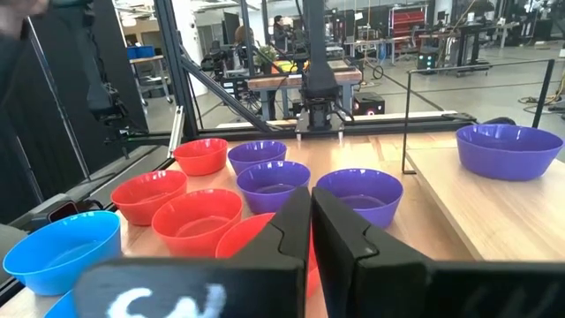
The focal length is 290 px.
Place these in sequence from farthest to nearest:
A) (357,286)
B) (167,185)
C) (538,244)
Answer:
1. (167,185)
2. (538,244)
3. (357,286)

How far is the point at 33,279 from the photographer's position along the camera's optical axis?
0.36 m

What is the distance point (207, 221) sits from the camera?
0.51 metres

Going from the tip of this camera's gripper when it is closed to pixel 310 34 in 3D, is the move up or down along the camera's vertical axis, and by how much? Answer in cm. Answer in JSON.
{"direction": "up", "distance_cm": 30.2}

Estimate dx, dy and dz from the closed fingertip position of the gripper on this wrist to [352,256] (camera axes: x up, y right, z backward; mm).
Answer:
(-2, 4, 46)

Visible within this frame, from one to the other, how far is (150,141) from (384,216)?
2.724ft

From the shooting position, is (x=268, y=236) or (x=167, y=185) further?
(x=167, y=185)

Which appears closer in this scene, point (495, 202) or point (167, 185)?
point (495, 202)

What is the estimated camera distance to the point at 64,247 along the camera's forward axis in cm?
44.3

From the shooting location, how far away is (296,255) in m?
0.06

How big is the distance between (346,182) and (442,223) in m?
0.17

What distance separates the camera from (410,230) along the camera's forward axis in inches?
17.29

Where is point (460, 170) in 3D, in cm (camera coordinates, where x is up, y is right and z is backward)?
(-1.7, 29.6, -48.5)

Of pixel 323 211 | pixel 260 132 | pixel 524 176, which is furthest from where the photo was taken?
pixel 260 132

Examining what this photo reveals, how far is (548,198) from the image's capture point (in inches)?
15.18

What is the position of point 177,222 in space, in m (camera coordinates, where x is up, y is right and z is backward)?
(-0.104, -0.182, -0.493)

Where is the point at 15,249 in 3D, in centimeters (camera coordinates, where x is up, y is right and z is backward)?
(-12.0, -36.6, -39.0)

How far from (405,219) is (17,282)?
592mm

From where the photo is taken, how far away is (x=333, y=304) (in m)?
0.08

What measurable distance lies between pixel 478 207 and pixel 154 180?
0.58 metres

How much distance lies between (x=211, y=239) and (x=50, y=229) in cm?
25.1

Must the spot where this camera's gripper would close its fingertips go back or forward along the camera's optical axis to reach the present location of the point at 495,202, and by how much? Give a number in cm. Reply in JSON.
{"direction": "forward", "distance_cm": 28.1}

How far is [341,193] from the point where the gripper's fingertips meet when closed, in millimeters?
433

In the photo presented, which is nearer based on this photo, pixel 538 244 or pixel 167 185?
pixel 538 244

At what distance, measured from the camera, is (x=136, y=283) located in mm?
36

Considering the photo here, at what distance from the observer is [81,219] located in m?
0.45

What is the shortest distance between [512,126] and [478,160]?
13.0cm
